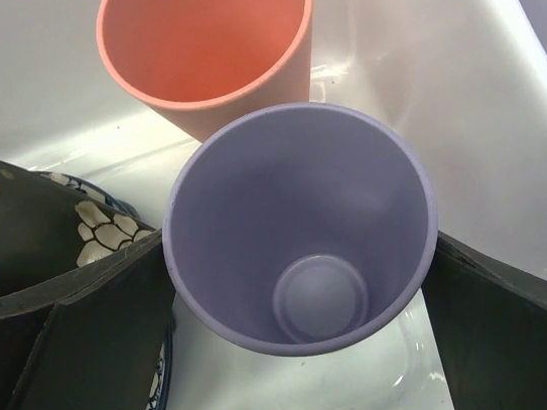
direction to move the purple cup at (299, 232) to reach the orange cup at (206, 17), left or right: left
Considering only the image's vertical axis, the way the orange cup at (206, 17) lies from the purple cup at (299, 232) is up.
